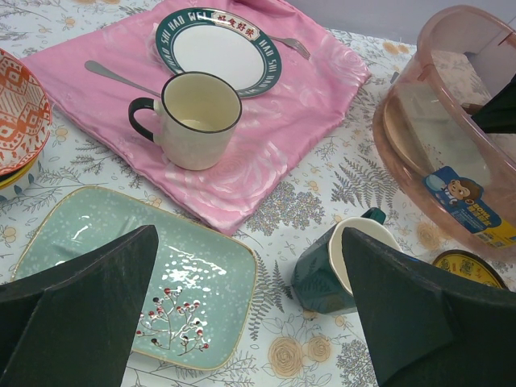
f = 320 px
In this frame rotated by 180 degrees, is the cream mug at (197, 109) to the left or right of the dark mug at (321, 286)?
right
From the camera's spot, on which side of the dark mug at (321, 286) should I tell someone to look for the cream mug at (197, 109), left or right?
left
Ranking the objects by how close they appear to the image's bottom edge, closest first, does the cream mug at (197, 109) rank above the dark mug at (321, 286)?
no
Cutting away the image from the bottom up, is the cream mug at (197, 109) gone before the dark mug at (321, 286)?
no
